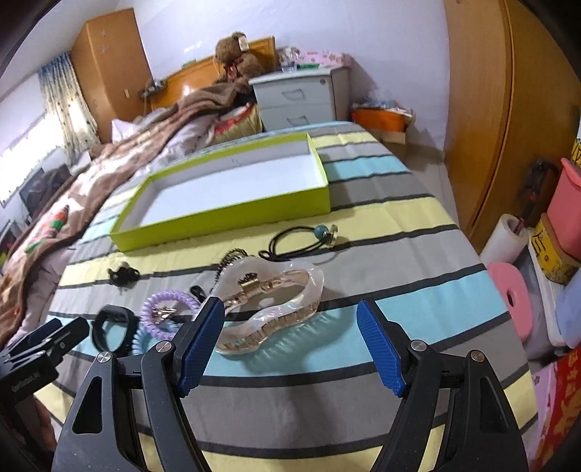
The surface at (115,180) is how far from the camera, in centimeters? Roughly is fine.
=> 60 cm
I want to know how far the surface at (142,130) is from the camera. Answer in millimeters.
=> 1090 mm
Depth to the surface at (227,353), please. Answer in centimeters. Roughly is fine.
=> 14 cm
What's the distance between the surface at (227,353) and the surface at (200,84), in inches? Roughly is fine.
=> 76 in
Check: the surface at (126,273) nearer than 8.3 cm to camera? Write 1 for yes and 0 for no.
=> 0
